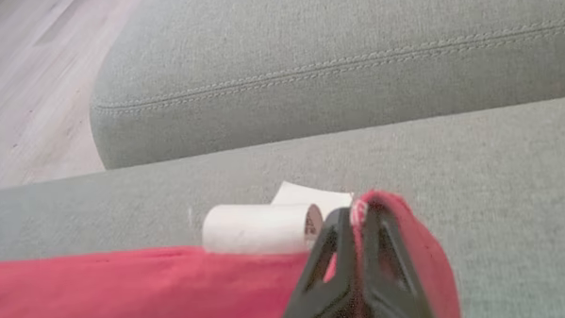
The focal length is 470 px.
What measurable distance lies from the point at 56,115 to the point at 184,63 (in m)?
0.976

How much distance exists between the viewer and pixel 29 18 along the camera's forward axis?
192.8 centimetres

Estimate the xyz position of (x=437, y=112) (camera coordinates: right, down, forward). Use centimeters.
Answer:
(11.9, -3.6, 34.7)

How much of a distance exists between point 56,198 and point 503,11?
13.08 inches

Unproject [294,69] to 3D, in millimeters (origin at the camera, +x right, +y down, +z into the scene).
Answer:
(11, -72, 384)

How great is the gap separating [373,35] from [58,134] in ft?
3.428

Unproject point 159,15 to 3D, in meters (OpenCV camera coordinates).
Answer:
(-0.121, -0.144, 0.501)

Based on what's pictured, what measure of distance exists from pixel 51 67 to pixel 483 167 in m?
1.538

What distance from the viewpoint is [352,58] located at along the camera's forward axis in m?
0.363

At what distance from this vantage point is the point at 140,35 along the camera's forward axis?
495mm

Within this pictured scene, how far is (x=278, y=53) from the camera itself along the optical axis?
15.53 inches

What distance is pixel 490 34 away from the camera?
322 mm

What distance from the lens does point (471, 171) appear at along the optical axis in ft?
0.666

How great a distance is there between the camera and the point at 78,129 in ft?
3.876

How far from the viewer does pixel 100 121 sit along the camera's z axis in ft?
1.572

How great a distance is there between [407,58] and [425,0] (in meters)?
0.049

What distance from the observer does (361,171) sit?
0.233 m
